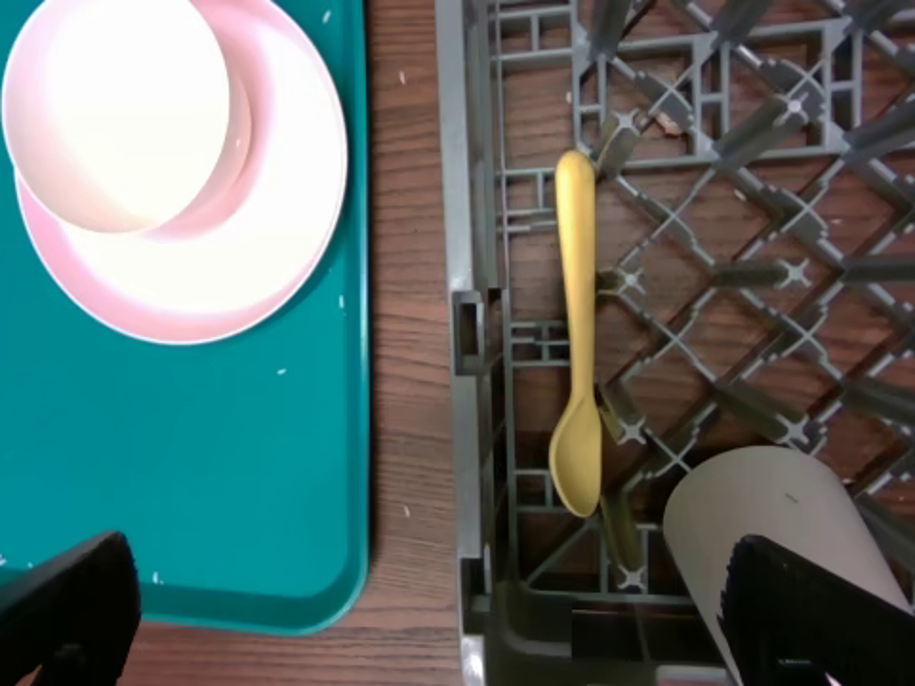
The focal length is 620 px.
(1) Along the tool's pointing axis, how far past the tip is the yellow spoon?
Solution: 16.5 centimeters
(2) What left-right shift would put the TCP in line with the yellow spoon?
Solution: Right by 6.1 centimeters
